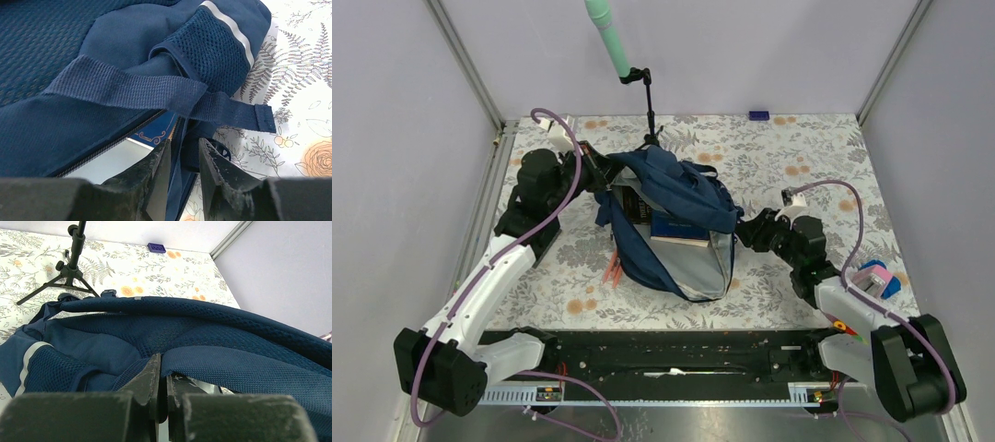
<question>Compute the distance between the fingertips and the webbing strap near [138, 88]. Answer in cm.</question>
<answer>5.1</answer>
